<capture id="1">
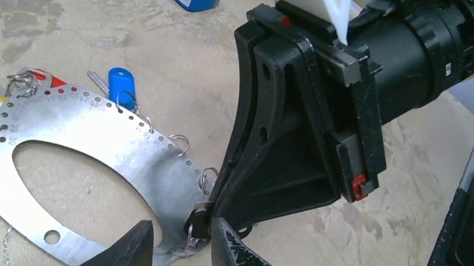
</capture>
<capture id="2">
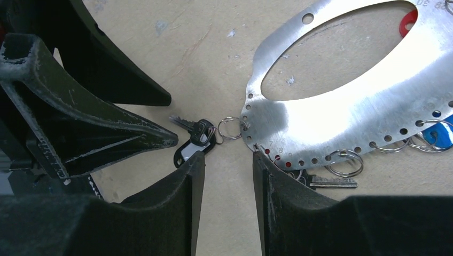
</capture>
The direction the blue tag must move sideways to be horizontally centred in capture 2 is left.
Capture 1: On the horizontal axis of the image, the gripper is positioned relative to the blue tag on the right.
